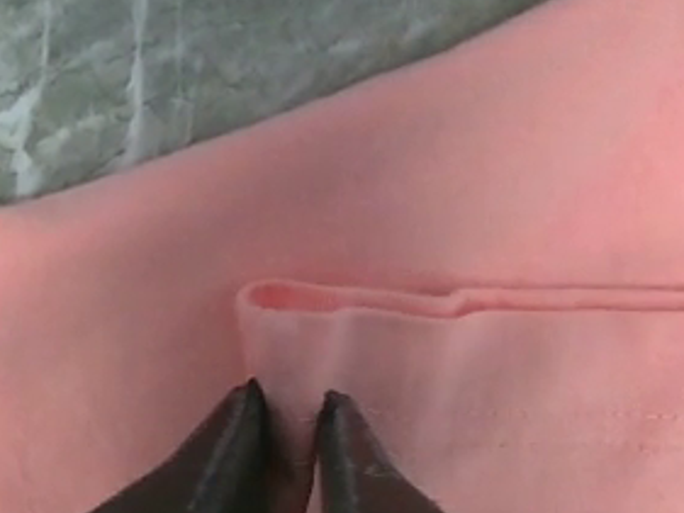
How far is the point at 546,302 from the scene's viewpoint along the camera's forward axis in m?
0.176

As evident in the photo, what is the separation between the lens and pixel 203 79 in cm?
15.2

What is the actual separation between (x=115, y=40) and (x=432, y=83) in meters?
0.051

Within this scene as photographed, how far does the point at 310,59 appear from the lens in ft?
0.516

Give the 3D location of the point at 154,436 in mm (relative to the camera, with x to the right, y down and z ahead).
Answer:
(-31, 30, 155)

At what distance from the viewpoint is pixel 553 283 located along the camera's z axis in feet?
0.580

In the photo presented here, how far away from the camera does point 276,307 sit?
156mm

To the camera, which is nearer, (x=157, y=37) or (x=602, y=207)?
(x=157, y=37)

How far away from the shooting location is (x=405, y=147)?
6.27 inches

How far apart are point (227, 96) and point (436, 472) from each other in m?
0.077

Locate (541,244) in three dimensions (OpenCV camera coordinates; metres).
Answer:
(0.036, -0.002, 0.173)

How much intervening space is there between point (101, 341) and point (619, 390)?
0.317 feet

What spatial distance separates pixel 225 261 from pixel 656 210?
8.2 cm

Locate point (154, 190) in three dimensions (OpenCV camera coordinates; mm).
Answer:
(-29, -10, 146)

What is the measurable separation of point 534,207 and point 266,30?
2.23 inches

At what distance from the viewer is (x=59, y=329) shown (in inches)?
5.72

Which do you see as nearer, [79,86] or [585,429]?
[79,86]

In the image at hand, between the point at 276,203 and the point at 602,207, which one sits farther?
the point at 602,207

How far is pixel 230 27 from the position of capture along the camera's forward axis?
0.152 metres

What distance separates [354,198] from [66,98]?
0.048m

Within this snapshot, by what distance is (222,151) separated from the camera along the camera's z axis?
0.149 m
